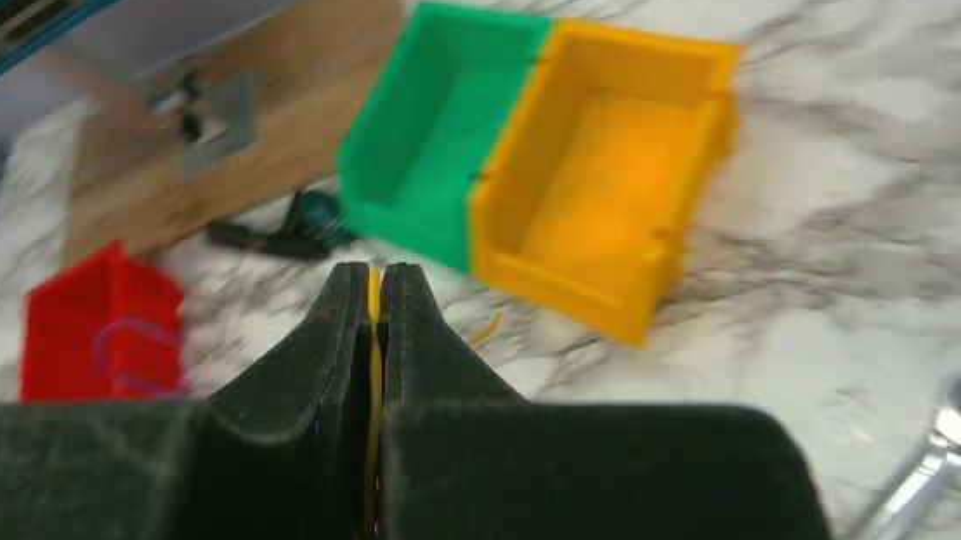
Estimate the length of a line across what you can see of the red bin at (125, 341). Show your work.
Real size ≈ 13.4 cm
Opposite edges: (26, 322), (179, 322)
Size in the image = 179 - 26 = 153 px
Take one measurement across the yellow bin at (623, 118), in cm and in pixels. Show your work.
Real size ≈ 18.1 cm
Opposite edges: (545, 304), (662, 35)
Size in the image = √((662 - 545)² + (304 - 35)²) = 293 px
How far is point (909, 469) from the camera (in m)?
0.337
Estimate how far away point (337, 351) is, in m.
0.093
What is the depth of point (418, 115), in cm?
55.0
